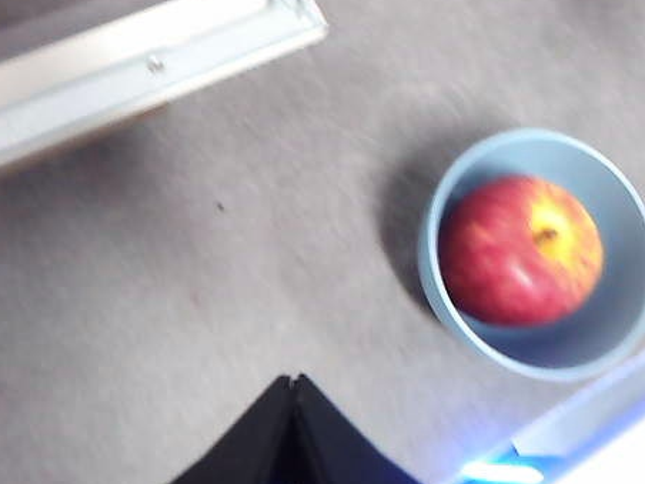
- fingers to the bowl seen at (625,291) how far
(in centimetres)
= 25.2
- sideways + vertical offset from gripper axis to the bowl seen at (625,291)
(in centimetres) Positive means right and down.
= 16.5, 5.4
